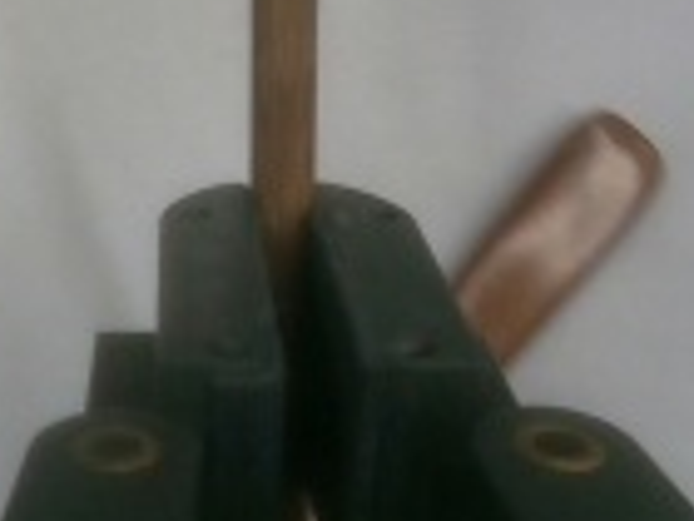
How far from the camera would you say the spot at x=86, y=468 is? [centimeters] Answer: 6.6
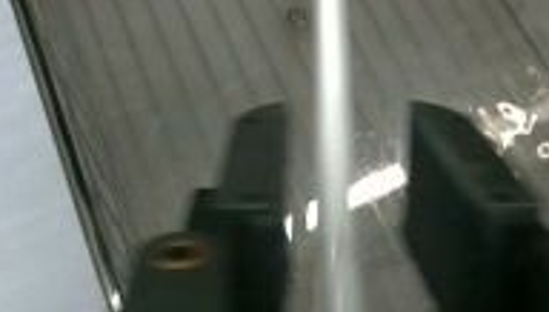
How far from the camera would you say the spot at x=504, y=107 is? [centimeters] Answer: 20.6
